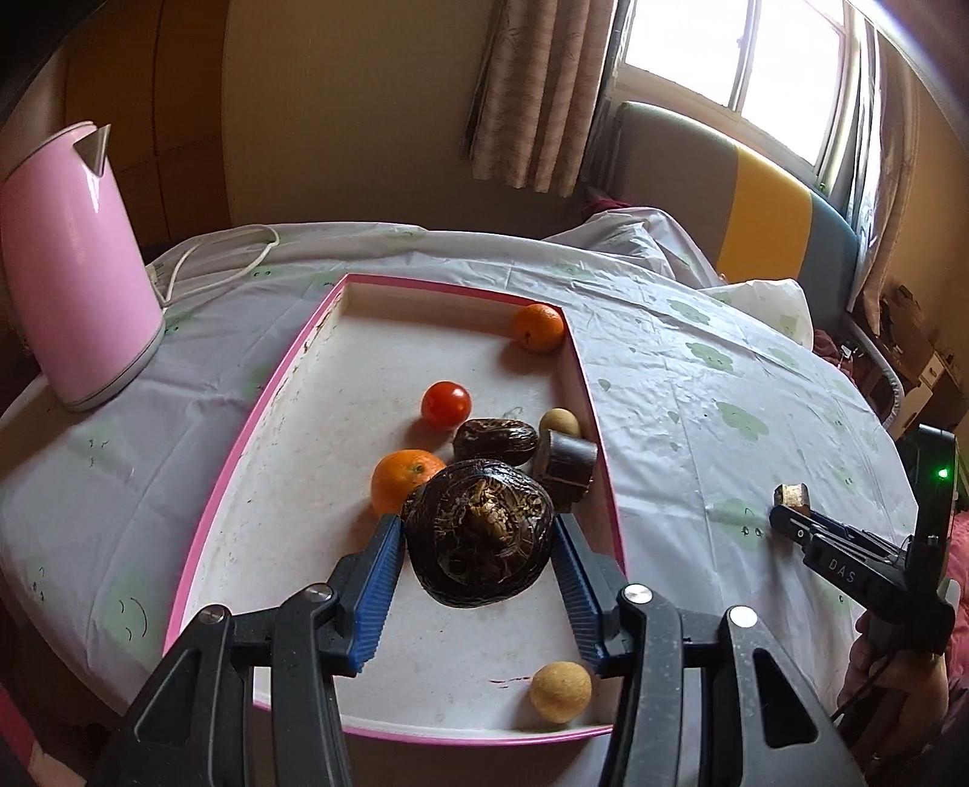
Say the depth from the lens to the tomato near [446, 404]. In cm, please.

21.0

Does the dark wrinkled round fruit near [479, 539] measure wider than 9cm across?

nope

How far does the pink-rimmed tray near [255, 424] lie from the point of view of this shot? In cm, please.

17.4

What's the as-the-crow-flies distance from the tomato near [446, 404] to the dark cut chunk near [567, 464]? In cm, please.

7.5

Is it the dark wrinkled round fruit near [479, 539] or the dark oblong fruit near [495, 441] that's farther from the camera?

dark oblong fruit

